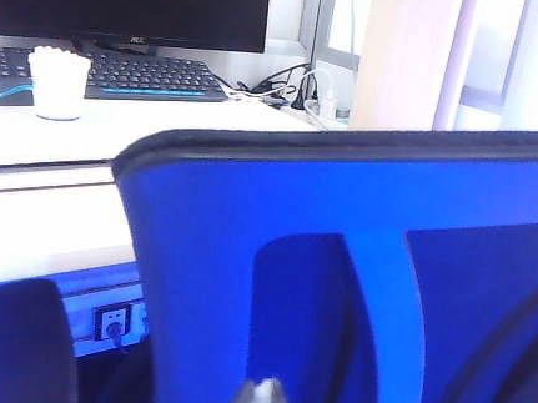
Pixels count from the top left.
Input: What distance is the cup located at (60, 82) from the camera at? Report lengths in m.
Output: About 0.80 meters from the camera.
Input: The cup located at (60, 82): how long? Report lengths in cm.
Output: I'd put the cup located at (60, 82) at 10 centimeters.
